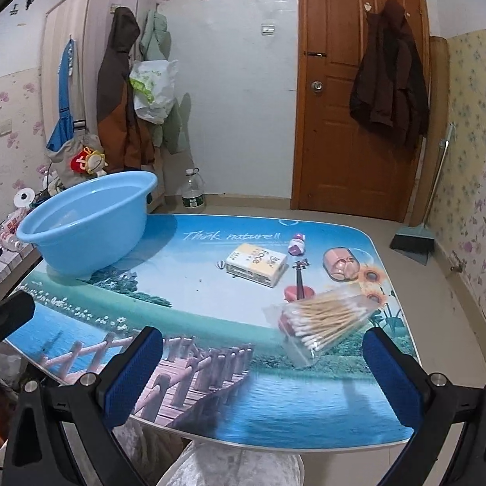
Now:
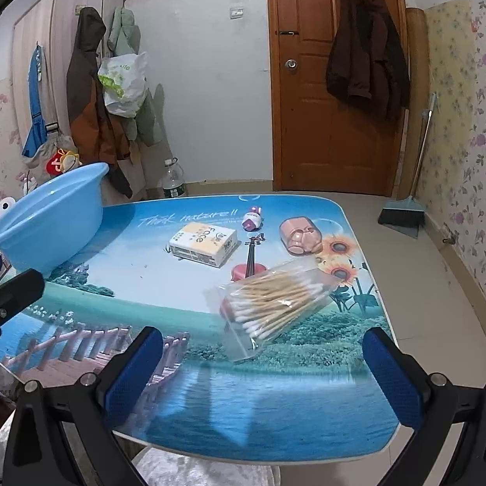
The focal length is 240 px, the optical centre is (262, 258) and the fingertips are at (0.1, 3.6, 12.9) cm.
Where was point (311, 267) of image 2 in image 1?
[356, 293]
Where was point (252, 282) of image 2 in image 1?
[307, 303]
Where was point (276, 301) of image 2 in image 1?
[328, 320]
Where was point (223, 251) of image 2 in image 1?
[277, 273]
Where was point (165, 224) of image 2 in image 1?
[212, 241]
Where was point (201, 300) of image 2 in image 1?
[260, 316]
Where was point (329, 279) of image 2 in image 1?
[371, 304]
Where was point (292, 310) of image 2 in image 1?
[342, 327]
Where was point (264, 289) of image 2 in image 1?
[318, 309]
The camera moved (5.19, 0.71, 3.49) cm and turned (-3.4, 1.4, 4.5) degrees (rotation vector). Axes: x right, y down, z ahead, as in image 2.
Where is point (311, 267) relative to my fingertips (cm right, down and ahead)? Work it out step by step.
Same point in image 1: (356, 293)
Lens distortion: too large to triangulate
Depth by eye ≈ 20.1 cm
Right of the camera = (x - centre x) * depth / focal length = (311 - 262) * 20.1 / 240 = 4.1 cm
Down from the camera = (y - centre y) * depth / focal length = (267 - 258) * 20.1 / 240 = 0.8 cm
From the fingertips = (right, down, depth) - fingertips = (4.1, 0.8, 20.1) - (0.1, 3.6, 12.9) = (4.0, -2.8, 7.2) cm
Would the fingertips close on that exact spot? no
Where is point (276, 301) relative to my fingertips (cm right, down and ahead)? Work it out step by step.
Same point in image 1: (328, 320)
Lens distortion: too large to triangulate
Depth by eye ≈ 18.6 cm
Right of the camera = (x - centre x) * depth / focal length = (276 - 262) * 18.6 / 240 = 1.1 cm
Down from the camera = (y - centre y) * depth / focal length = (301 - 258) * 18.6 / 240 = 3.3 cm
From the fingertips = (right, down, depth) - fingertips = (1.1, 3.3, 18.6) - (0.1, 3.6, 12.9) = (1.0, -0.3, 5.7) cm
Would the fingertips close on that exact spot? no
